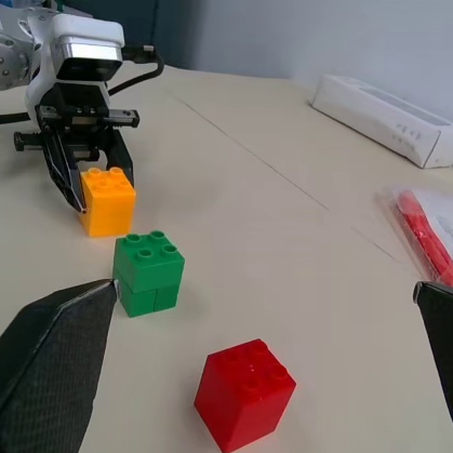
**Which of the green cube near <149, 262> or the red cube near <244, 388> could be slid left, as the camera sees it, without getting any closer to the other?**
the green cube

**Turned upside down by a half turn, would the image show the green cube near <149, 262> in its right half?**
yes

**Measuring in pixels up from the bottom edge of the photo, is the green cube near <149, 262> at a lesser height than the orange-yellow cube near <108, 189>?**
yes

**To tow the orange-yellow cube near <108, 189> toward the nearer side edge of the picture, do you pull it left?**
yes

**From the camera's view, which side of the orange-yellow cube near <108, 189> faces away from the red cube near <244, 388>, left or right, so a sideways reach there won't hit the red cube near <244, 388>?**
left

